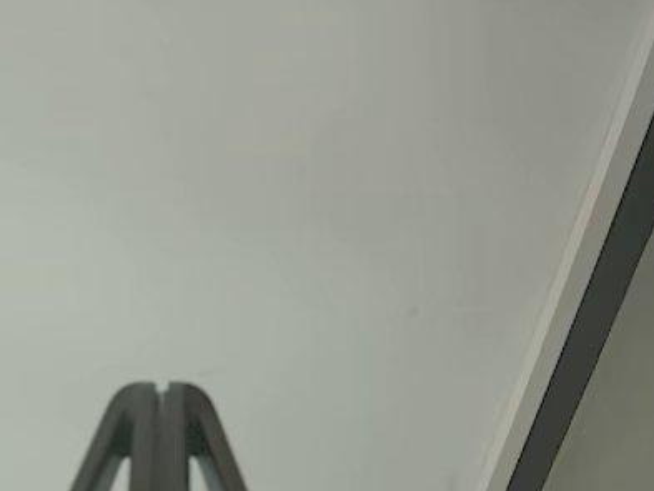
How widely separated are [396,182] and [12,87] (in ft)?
1.032

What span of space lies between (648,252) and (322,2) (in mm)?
384

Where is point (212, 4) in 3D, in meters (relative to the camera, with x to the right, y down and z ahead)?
(-0.086, -0.175, 0.614)

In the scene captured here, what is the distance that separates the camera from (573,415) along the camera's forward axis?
85.0cm

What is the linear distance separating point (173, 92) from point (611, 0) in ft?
1.103

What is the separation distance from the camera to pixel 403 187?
70.2 centimetres

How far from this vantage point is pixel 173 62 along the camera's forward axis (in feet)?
2.043

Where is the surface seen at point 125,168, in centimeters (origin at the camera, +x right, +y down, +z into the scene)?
(-16.1, -6.2, 64.3)

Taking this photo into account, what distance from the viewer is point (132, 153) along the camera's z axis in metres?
0.641

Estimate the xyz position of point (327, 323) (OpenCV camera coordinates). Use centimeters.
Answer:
(-0.2, 7.0, 73.5)

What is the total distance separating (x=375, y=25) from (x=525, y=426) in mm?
409

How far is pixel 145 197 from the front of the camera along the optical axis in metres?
0.655

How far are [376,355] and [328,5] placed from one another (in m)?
0.305

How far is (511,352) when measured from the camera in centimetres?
78.7

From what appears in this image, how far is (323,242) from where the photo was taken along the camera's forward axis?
70.4 centimetres

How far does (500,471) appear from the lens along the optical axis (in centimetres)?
83.6

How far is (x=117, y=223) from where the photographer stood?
65.8 cm
